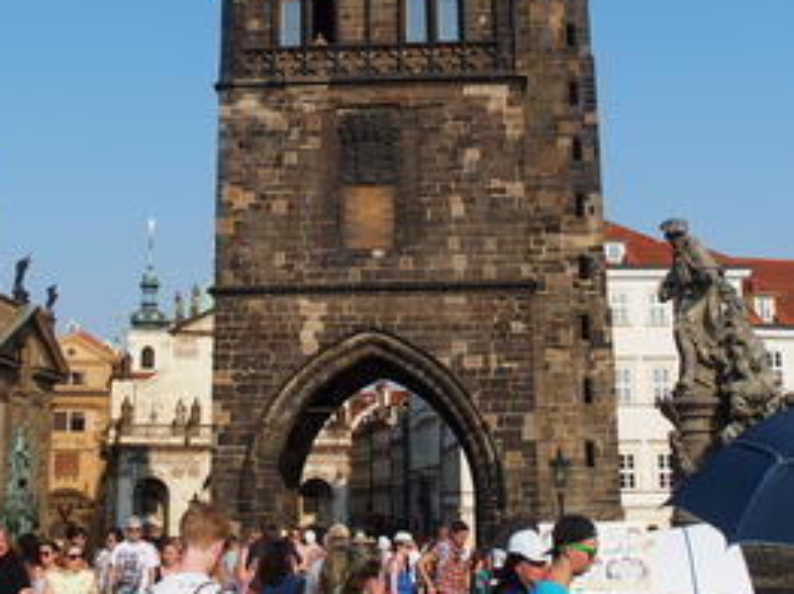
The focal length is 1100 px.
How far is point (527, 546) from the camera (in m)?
5.288
